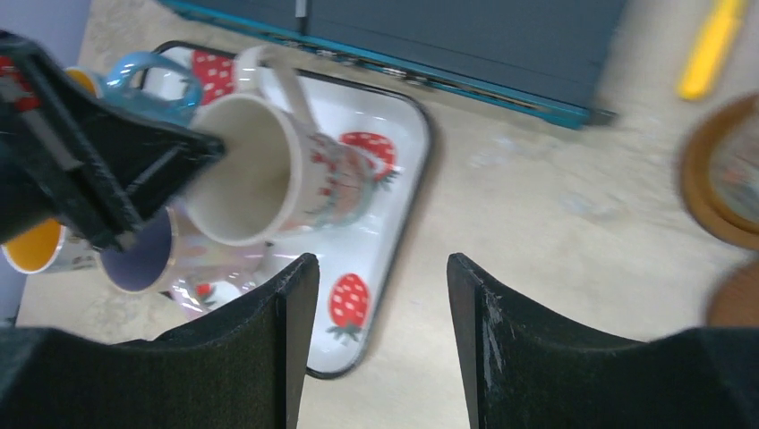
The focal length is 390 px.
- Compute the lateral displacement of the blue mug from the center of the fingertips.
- left: 22.8 cm
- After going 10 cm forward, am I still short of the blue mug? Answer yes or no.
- yes
